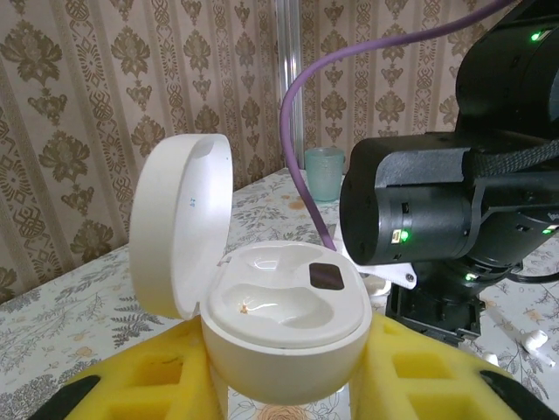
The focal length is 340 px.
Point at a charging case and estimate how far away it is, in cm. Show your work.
Position in the image: (284, 310)
Endpoints: (140, 178), (345, 382)
Size in pixels = √((345 - 140)² + (382 - 178)²) = 289 px
Physical size ≈ 5.8 cm
Distance = focal length · physical size / size in pixels = 340 · 5.8 / 289 = 6.8 cm
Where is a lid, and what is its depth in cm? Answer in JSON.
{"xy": [203, 178], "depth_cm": 9.4}
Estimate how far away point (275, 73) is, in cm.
85.3
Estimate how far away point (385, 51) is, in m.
0.738
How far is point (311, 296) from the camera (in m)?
0.076
